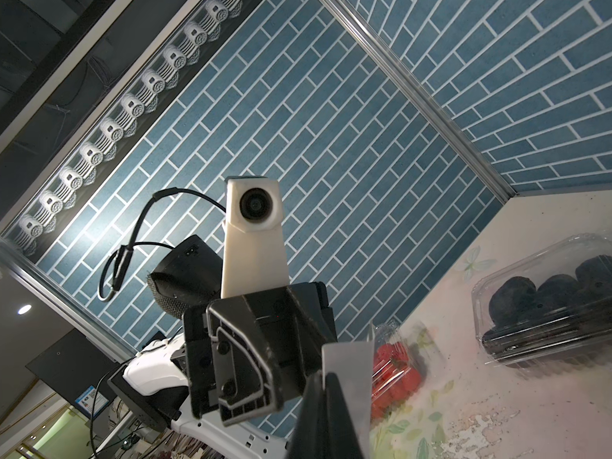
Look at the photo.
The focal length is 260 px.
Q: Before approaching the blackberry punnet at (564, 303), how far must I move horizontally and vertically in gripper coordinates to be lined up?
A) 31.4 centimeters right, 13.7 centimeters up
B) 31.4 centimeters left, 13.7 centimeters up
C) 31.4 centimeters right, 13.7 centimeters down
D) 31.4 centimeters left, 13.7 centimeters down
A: C) 31.4 centimeters right, 13.7 centimeters down
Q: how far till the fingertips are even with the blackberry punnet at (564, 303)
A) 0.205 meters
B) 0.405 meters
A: A) 0.205 meters
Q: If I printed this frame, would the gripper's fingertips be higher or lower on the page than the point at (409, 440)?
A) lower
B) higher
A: B) higher
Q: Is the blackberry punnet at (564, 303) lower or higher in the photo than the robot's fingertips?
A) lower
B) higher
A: B) higher
